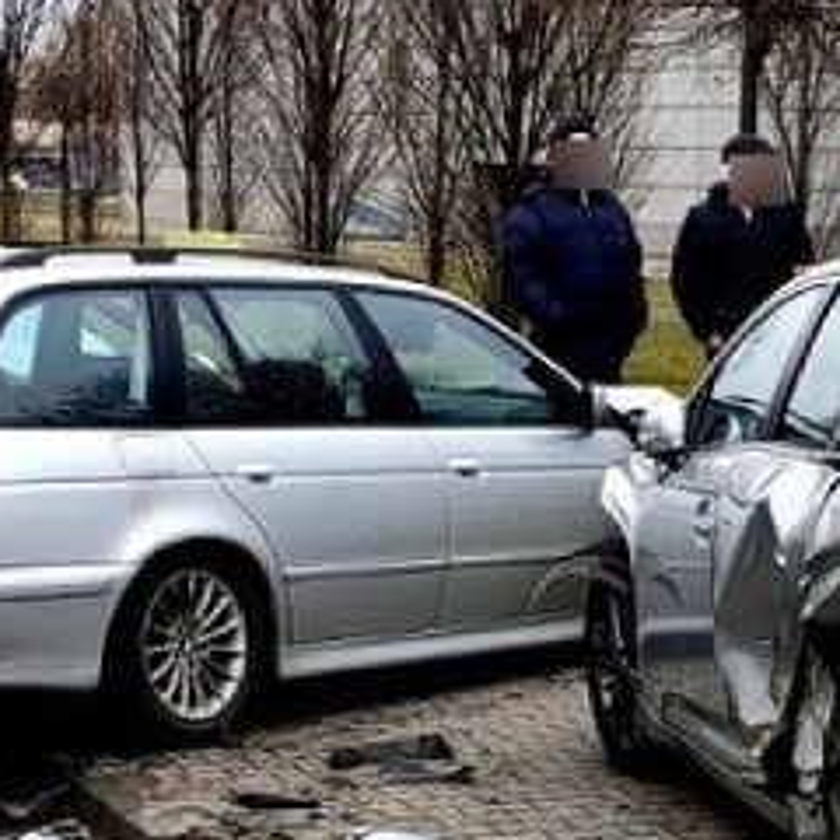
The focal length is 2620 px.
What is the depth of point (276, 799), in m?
7.465
